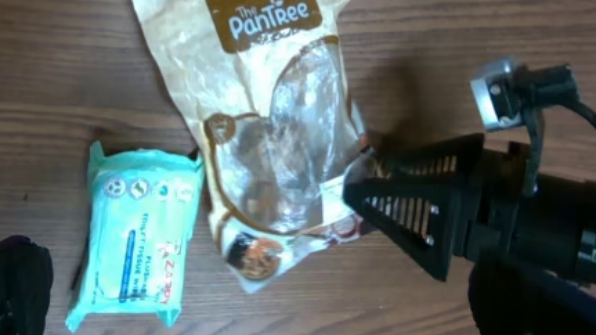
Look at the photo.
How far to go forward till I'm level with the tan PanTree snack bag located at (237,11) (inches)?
8.4 in.
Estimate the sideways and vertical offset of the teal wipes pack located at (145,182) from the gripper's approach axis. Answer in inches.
2.8 in left; 4.0 in down.
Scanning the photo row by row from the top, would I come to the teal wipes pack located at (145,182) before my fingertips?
Yep.
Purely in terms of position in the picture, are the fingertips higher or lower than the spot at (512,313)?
Higher.
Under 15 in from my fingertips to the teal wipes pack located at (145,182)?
Yep.
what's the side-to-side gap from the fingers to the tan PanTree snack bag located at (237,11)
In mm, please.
12 mm left.
